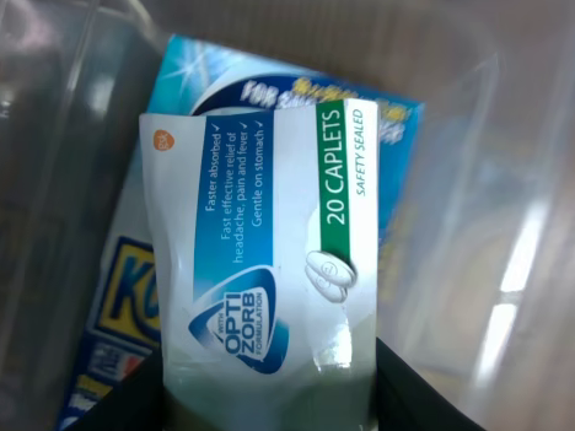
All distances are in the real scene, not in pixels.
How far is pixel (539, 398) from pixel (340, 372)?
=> About 15.9 centimetres
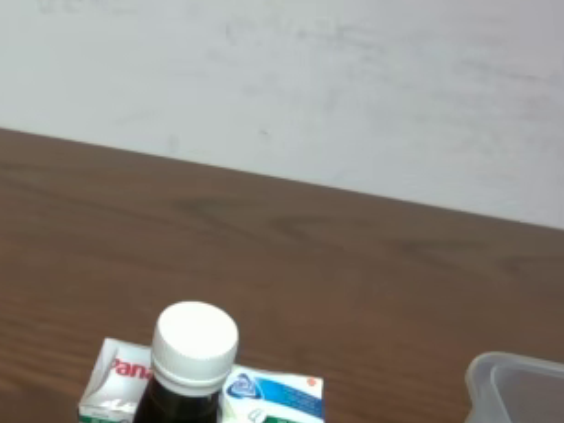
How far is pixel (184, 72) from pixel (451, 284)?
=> About 30.8 centimetres
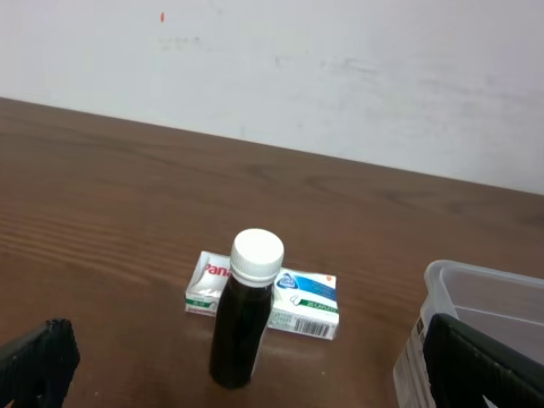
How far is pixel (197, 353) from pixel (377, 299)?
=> About 17.7 centimetres
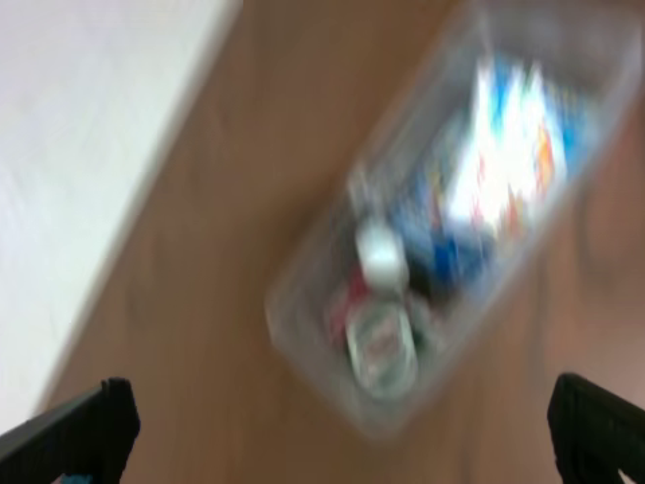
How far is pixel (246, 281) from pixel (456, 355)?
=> About 25.2 centimetres
